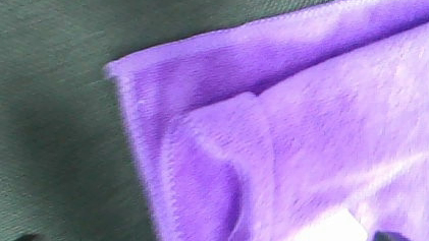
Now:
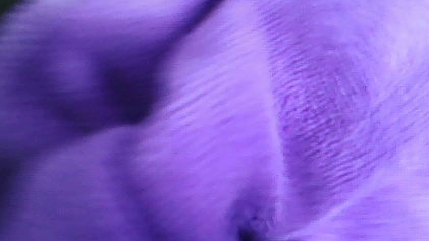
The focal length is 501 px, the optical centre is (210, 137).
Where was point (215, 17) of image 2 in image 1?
[345, 56]
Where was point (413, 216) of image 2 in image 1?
out of view
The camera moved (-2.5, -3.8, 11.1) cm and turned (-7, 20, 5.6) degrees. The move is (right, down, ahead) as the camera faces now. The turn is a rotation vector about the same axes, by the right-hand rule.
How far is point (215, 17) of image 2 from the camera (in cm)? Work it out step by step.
Same point in image 1: (345, 56)
Lens distortion: small
Corrected for the turn = (345, 56) rotated by (7, -20, -5.6) degrees = (157, -10)
Shift in x = 157 − 215 = -58 px
Pixels from centre = 157 − 210 = -53 px
Depth = (focal length × move right − pixels from centre × move ahead) / shift = (501 × (-2.5) − (-53) × 11.1) / (-58) = (-1252.5 − (-588.3)) / (-58) = -664.2 / (-58) = 11.5 cm
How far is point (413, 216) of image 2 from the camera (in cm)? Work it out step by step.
Same point in image 1: out of view, so can't triangulate
Depth ≈ 14.4 cm
